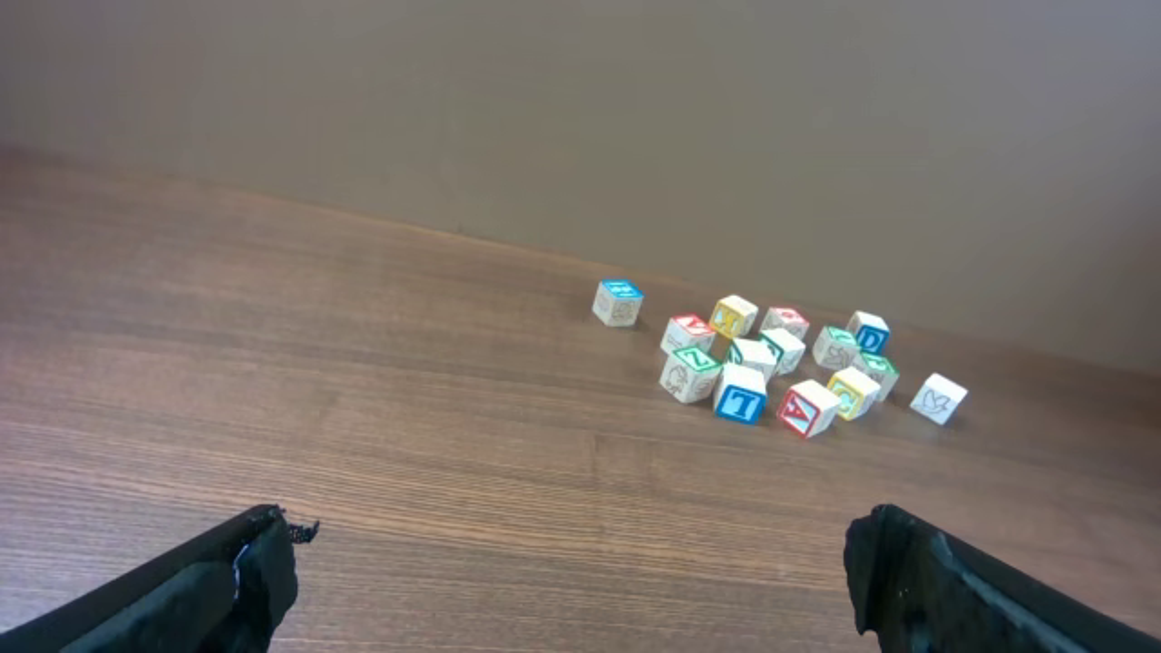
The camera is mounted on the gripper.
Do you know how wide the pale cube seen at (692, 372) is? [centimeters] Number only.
4
